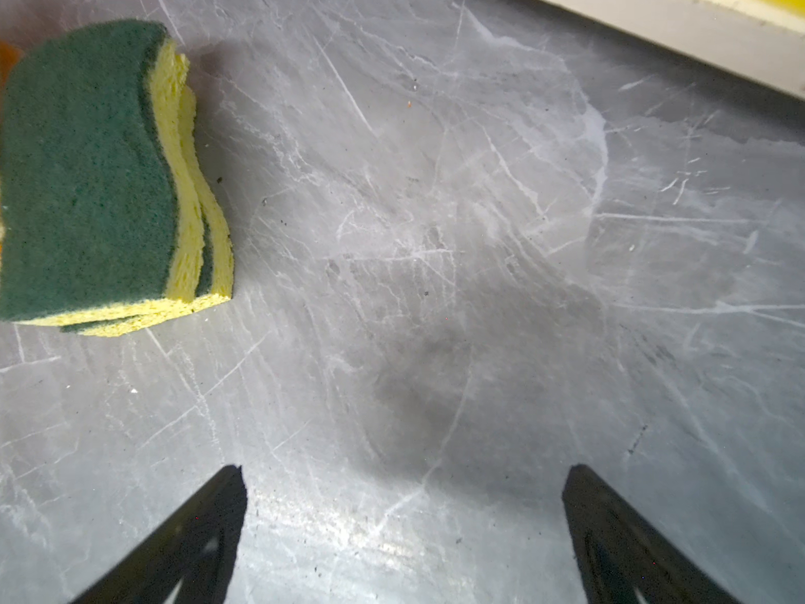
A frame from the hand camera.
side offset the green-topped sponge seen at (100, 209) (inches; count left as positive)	+4.4
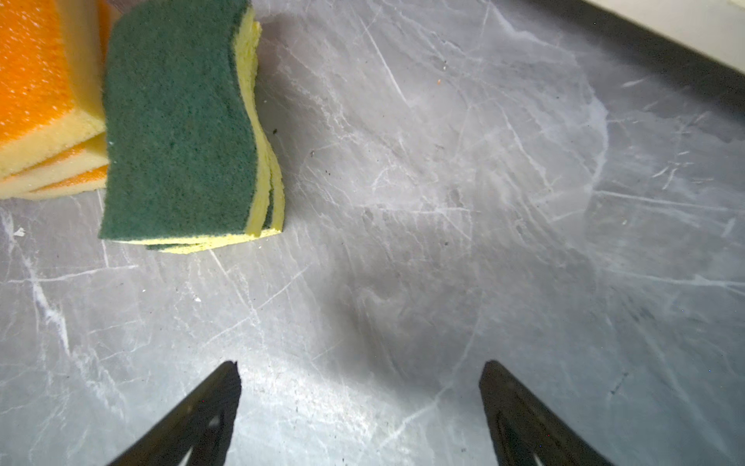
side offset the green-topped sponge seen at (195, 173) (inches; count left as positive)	+2.7
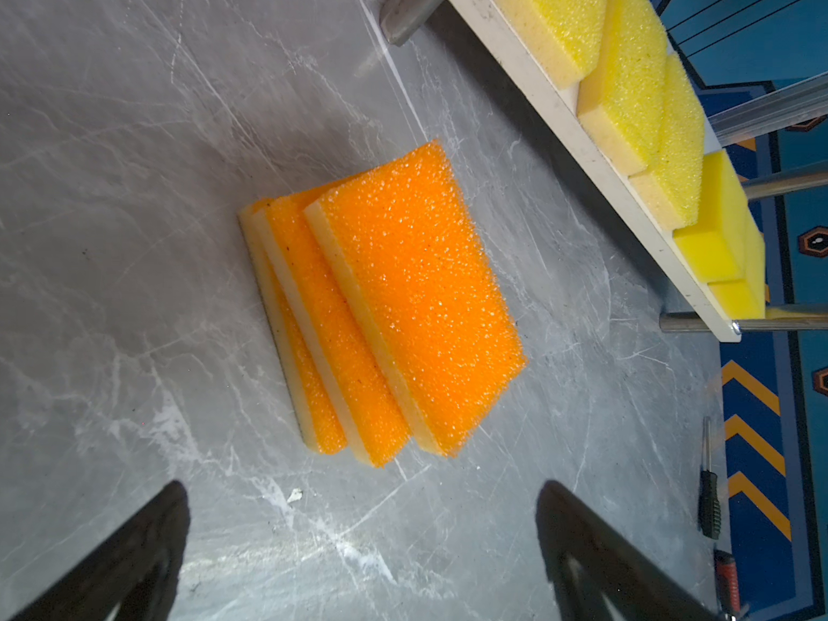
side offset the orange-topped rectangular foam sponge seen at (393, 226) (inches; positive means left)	-0.5
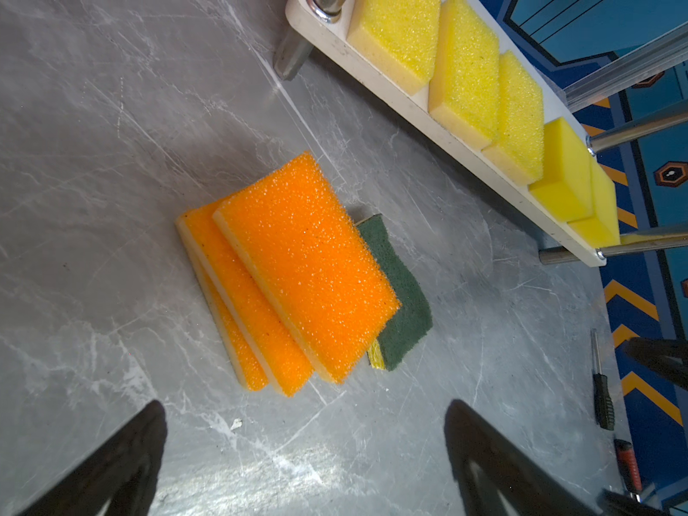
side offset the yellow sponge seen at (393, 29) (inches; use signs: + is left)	-2.6
